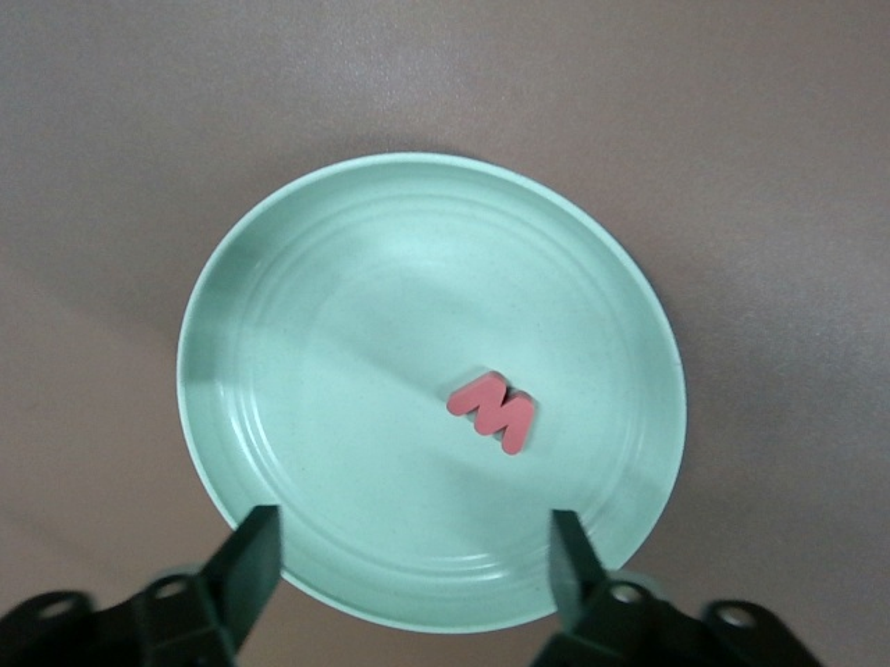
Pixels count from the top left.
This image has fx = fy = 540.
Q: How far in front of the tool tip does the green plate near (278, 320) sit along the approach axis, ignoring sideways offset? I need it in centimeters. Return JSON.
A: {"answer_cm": 6.9}
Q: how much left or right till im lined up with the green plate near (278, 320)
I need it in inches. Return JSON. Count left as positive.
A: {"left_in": 2.4}
